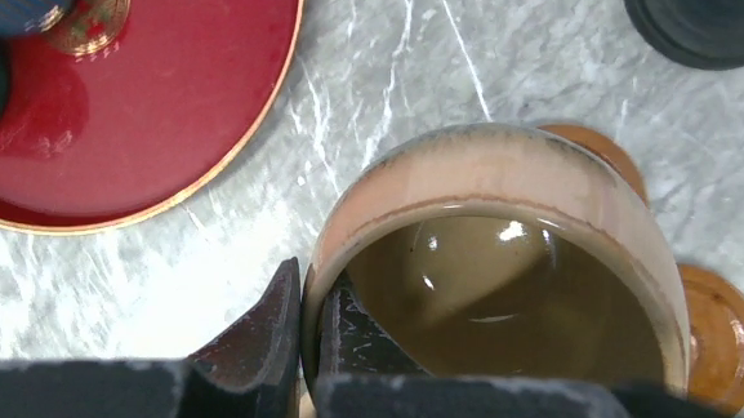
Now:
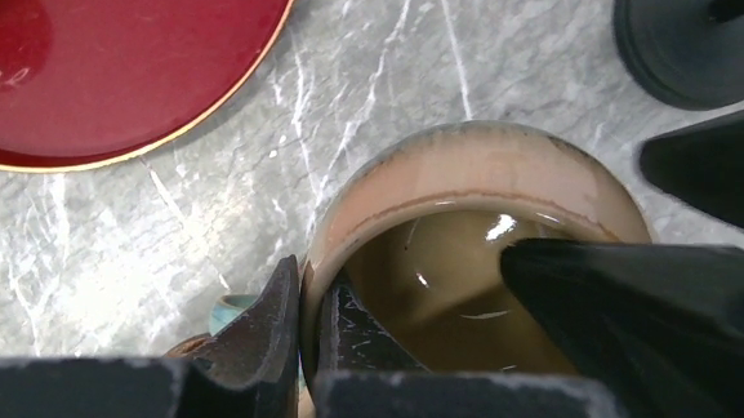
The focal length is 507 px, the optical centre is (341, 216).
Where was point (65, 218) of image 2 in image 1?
[121, 269]
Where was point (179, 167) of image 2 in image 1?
[216, 206]
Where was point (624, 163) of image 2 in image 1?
[657, 135]
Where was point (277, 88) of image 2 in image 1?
[296, 117]
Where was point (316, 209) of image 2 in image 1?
hidden
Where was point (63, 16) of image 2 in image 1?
[93, 83]
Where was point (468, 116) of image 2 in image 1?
[486, 114]
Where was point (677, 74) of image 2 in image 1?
[700, 36]
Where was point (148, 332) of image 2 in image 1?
hidden
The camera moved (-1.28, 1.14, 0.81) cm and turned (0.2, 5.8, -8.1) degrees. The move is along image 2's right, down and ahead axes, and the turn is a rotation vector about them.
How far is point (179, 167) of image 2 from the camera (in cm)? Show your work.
Same point in image 1: (216, 206)
Lens distortion: small
With the camera's turn undone = (216, 206) rotated by (-0.2, -5.8, 8.1) degrees = (163, 186)
Shift in y = 186 - 167 = 19 px
Pixels from centre = 186 - 216 = -30 px
Depth = (focal length × move down - pixels from centre × move ahead) / shift = (507 × 1.14 - (-30) × 0.81) / 19 = (577.98 - (-24.3)) / 19 = 602.28 / 19 = 31.7 cm
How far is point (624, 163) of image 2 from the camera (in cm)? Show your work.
Same point in image 1: (657, 135)
Lens distortion: small
With the camera's turn undone = (657, 135) rotated by (-0.2, -5.8, 8.1) degrees = (597, 181)
Shift in x = 597 - 624 = -27 px
Pixels from centre = 597 - 341 = 256 px
Depth = (focal length × move right - pixels from centre × move ahead) / shift = (507 × (-1.28) - 256 × 0.81) / (-27) = (-648.96 - 207.36) / (-27) = -856.32 / (-27) = 31.7 cm
